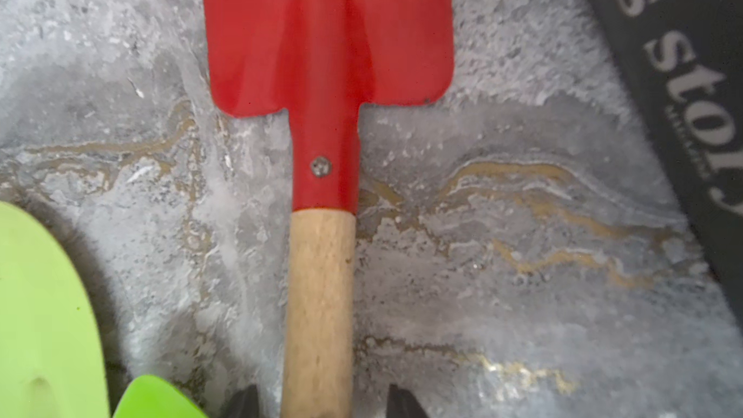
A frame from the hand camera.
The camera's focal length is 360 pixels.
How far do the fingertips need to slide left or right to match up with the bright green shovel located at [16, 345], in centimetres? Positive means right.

-11.4

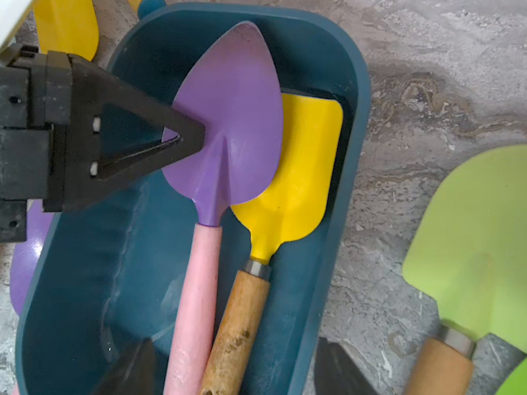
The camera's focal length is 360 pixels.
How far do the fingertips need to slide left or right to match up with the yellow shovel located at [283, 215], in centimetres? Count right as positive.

+2.8

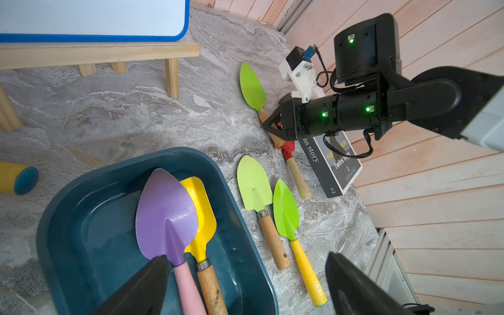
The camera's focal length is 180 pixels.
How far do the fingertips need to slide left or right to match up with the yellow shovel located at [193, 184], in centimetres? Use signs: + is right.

-7.1

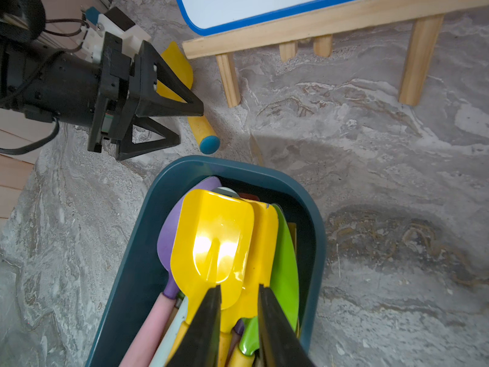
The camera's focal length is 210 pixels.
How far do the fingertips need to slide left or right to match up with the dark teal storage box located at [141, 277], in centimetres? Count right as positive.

-9.9

